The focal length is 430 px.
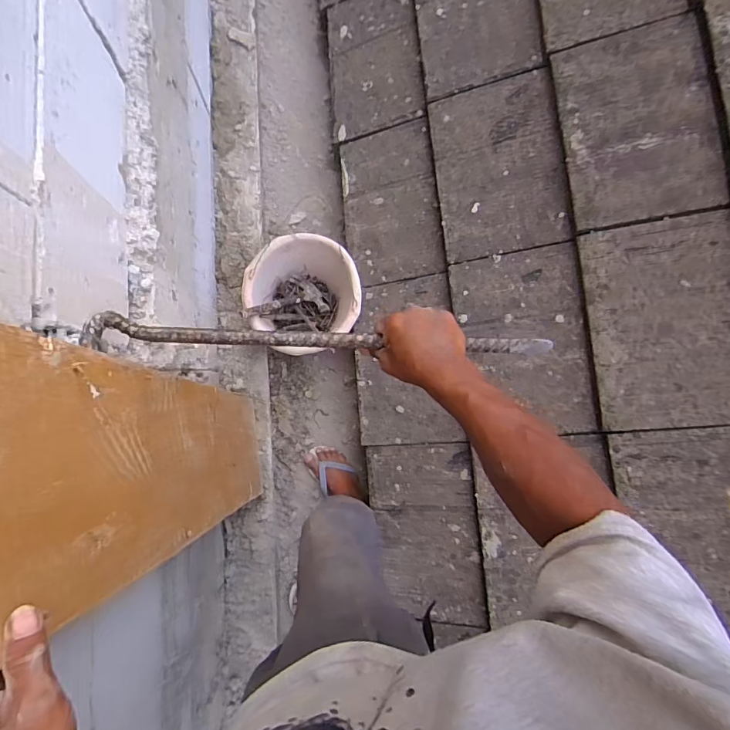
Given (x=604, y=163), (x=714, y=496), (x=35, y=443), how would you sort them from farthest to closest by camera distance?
(x=604, y=163), (x=714, y=496), (x=35, y=443)

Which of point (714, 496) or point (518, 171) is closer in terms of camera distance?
point (714, 496)

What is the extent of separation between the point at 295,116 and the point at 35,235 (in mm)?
1100

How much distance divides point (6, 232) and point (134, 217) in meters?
0.264

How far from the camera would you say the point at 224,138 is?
120.1cm

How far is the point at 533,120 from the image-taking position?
0.925 meters

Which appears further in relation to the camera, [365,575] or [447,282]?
[447,282]

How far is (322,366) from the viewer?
1.246 metres

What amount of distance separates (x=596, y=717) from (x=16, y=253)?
21.11 inches

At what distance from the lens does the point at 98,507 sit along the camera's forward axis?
16.16 inches

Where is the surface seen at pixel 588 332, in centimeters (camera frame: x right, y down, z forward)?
(43.8, -6.4, 84.9)

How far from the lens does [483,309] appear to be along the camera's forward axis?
94.2cm

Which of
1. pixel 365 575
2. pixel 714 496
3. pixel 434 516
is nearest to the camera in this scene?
pixel 365 575

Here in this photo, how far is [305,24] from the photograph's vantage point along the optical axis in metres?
1.354

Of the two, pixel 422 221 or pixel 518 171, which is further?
pixel 422 221

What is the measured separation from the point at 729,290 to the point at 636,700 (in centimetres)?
82.9

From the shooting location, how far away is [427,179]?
103.6cm

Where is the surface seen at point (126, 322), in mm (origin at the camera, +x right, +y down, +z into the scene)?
(-275, -48, 499)

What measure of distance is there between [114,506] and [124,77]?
0.616 metres

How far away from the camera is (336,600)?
58.2cm

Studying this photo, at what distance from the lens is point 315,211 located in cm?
128.2

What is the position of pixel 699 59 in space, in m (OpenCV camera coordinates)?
(0.634, -0.579, 0.820)

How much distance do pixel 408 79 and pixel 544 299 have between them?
0.651m
